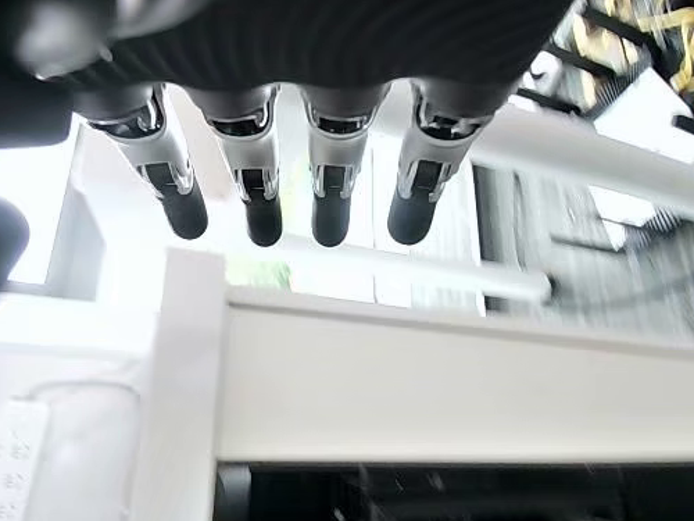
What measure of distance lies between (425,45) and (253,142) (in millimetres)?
78

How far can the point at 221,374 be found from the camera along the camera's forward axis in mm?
251

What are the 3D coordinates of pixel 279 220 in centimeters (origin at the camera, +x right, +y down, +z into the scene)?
(-2.6, -1.6, 16.8)

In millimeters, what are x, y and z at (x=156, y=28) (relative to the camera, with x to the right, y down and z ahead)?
(-23, -28, 52)

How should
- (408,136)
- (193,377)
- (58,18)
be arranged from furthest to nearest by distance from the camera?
(193,377) > (408,136) > (58,18)

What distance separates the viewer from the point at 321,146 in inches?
5.15

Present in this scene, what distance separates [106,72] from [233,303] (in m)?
0.223

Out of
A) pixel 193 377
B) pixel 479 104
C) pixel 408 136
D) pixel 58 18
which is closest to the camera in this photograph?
pixel 58 18

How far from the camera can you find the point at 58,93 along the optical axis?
58mm

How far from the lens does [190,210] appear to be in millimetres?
150

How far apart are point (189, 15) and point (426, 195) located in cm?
10.9

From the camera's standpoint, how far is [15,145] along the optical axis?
0.183ft

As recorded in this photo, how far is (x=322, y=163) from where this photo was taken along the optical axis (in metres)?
0.140

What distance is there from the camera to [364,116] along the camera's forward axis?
109 mm

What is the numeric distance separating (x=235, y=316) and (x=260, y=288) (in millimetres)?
24

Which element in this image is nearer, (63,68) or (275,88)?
(63,68)

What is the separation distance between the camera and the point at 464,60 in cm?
6.6

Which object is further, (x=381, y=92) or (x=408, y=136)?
(x=408, y=136)

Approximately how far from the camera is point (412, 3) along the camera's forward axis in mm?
55

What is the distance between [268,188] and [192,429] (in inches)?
5.51

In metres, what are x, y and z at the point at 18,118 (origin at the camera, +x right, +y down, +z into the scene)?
(-0.042, -0.018, 0.052)

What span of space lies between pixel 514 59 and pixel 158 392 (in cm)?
21.8
